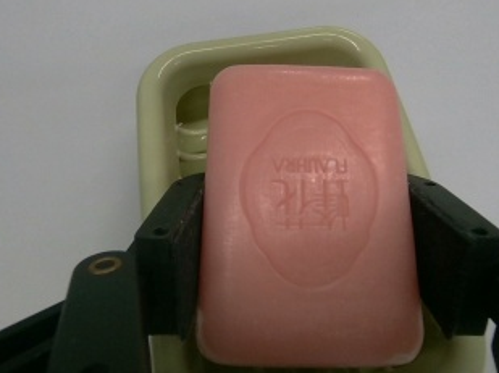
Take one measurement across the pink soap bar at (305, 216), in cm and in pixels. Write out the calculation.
Physical span ≈ 4.5 cm
Edge pixels: (204, 216), (409, 216)
Span in pixels = 409 − 204 = 205 px
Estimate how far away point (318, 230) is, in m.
0.072
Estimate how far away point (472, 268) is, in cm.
6.5
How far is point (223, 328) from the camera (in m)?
0.070
